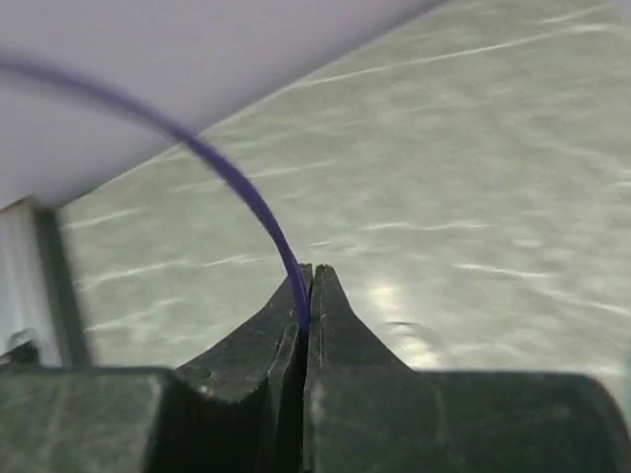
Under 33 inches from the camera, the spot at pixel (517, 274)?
Yes.
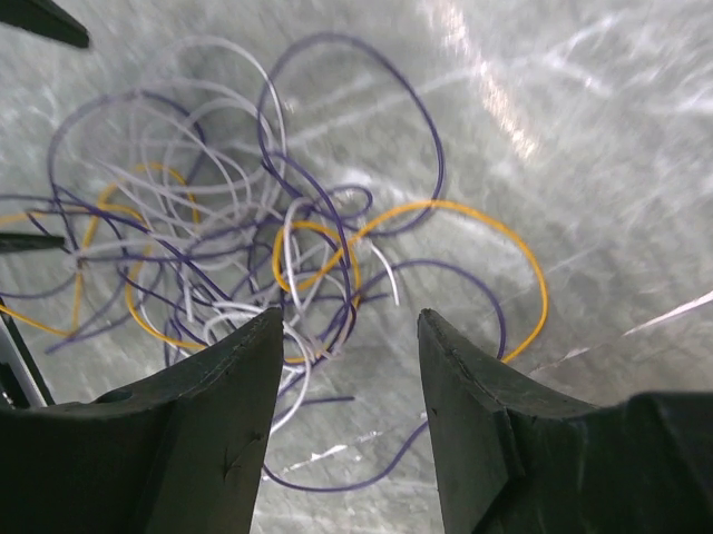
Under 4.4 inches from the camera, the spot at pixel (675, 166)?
No.
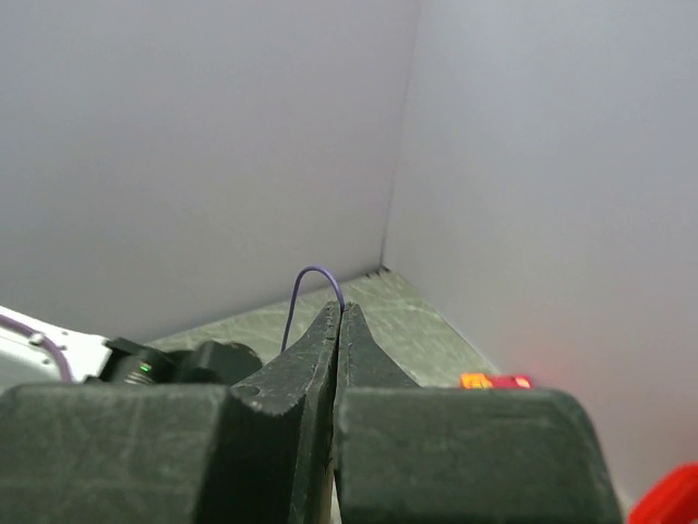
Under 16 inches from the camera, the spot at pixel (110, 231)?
No.
